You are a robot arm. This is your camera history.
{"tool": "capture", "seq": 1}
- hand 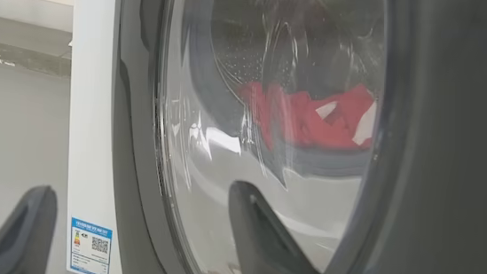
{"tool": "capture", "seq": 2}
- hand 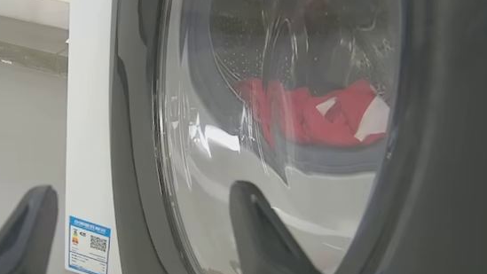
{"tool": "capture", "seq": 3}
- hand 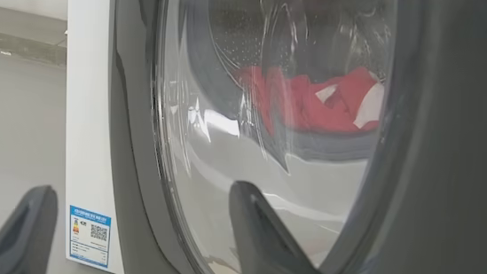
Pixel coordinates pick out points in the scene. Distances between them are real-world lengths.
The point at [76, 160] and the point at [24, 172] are 320 mm apart.
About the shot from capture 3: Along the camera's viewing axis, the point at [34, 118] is 960 mm out.
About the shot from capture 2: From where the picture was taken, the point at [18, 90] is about 1075 mm away.
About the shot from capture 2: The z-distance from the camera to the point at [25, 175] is 816 mm.
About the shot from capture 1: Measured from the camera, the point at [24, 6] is 1173 mm away.
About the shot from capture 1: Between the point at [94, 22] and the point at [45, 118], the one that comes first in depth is the point at [94, 22].
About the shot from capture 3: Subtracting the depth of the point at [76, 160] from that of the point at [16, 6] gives 597 mm.
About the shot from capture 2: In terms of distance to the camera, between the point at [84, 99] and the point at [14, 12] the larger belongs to the point at [14, 12].
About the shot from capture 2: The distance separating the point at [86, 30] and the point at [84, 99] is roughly 90 mm.
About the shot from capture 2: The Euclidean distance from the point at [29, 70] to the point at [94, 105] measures 791 mm.
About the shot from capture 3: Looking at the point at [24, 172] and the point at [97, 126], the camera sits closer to the point at [97, 126].
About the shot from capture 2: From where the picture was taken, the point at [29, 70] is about 1167 mm away.
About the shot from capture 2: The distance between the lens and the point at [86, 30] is 479 mm.
